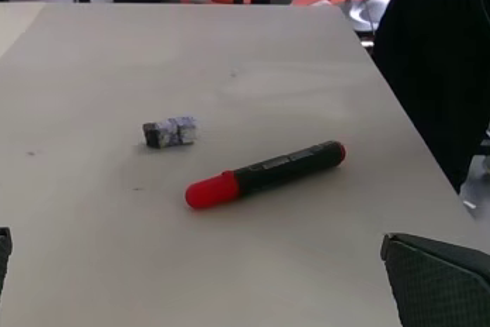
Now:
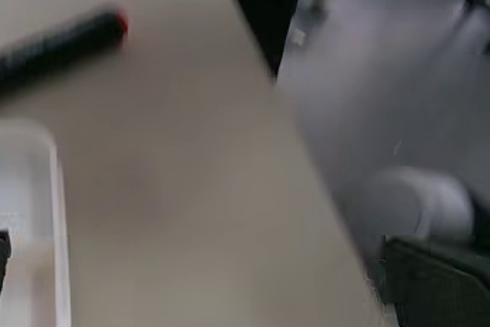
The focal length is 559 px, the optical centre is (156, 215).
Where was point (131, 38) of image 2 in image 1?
[347, 164]
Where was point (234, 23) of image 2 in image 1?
[429, 159]
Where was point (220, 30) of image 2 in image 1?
[418, 163]
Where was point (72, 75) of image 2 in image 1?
[306, 184]
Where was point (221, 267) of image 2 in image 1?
hidden
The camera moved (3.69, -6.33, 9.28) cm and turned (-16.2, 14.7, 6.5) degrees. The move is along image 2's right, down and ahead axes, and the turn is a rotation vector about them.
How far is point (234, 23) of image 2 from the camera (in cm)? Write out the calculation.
Match in image 1: (429, 159)
Lens distortion: small
Corrected for the turn = (429, 159) rotated by (16.2, -14.7, -6.5) degrees = (264, -21)
Disparity in y = -21 - 23 = -44 px
Pixels from centre = -21 - 215 = -236 px
Depth = (focal length · move down - pixels from centre · move ahead) / disparity = (559 · (-6.33) - (-236) · 9.28) / (-44) = (-3538.47 - (-2190.08)) / (-44) = -1348.39 / (-44) = 30.6 cm
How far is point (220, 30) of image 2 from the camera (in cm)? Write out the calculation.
Match in image 1: (418, 163)
Lens distortion: small
Corrected for the turn = (418, 163) rotated by (16.2, -14.7, -6.5) degrees = (254, -16)
Disparity in y = -16 - 30 = -46 px
Pixels from centre = -16 - 215 = -231 px
Depth = (focal length · move down - pixels from centre · move ahead) / disparity = (559 · (-6.33) - (-231) · 9.28) / (-46) = (-3538.47 - (-2143.68)) / (-46) = -1394.79 / (-46) = 30.3 cm
